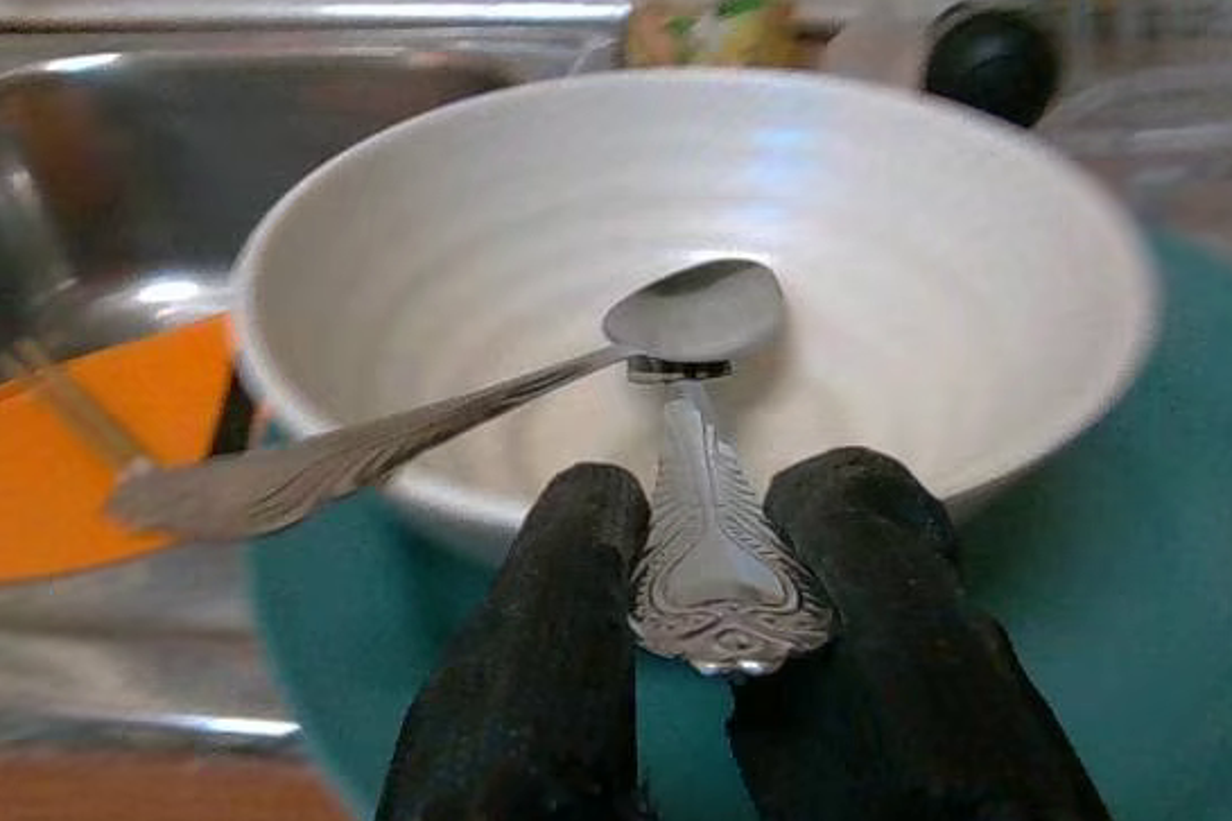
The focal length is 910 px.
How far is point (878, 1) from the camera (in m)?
0.476
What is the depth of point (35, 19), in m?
0.553
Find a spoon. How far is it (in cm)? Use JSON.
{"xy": [706, 313], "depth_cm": 22.1}
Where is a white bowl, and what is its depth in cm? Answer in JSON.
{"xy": [973, 288], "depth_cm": 19.4}
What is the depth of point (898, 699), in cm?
6.2
